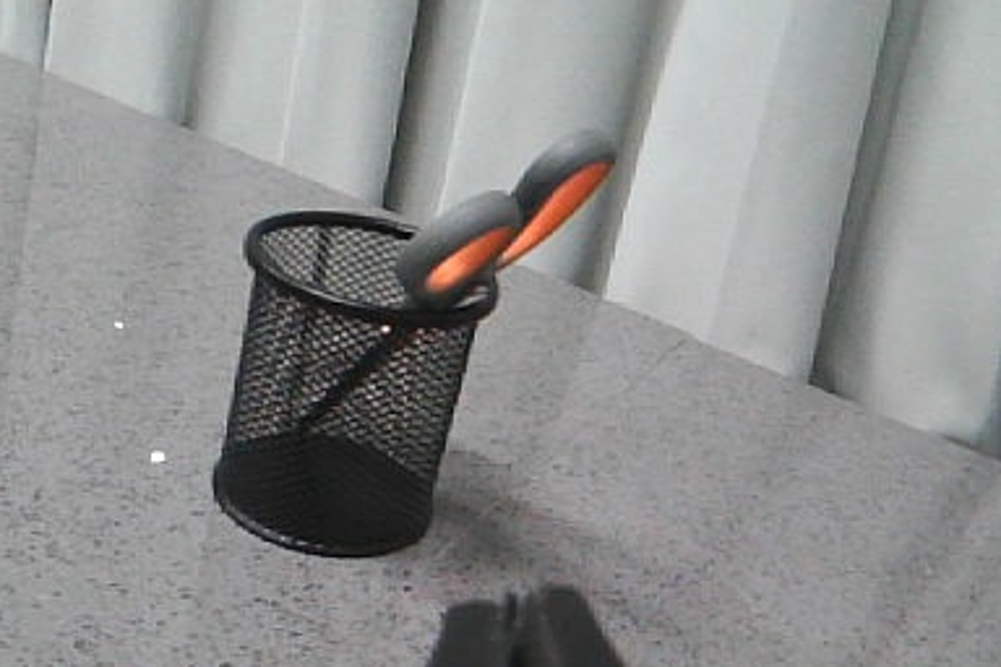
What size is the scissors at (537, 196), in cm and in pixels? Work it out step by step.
True size ≈ 7.7 cm
Opposite edges: (404, 287), (613, 145)
Apparent size = √((613 − 404)² + (287 − 145)²) = 253 px
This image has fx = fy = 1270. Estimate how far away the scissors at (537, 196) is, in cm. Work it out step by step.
Depth = focal length × true size ÷ apparent size = 1270 × 7.7 ÷ 253 = 38.7 cm
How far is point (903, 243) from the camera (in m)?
0.710
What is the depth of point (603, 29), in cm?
72.2
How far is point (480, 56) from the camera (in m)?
0.738
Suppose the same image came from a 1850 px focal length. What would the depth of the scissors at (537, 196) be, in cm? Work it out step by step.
Depth = focal length × true size ÷ apparent size = 1850 × 7.7 ÷ 253 = 56.3 cm
